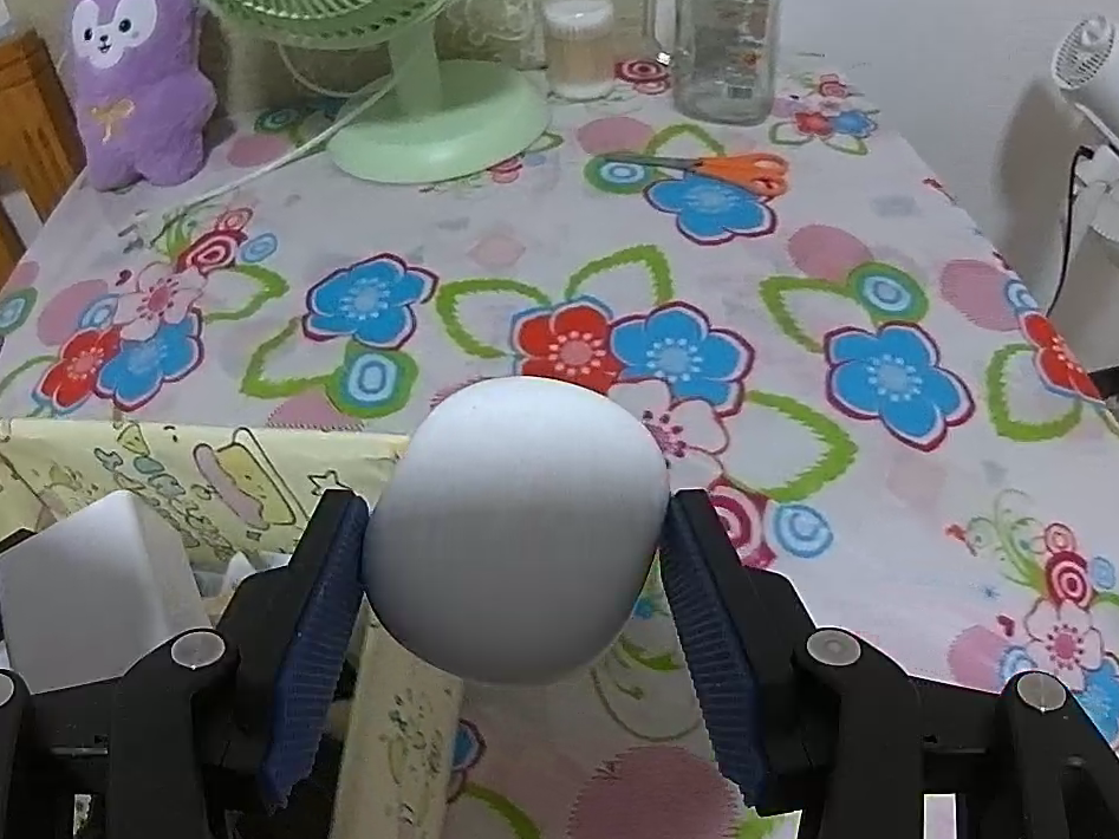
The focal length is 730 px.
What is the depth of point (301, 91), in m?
0.625
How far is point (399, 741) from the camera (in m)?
0.156
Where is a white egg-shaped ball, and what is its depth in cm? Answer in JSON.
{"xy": [516, 540], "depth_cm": 10.9}
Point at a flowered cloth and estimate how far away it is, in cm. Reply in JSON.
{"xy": [874, 366], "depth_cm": 33.2}
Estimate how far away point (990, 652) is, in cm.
21.8
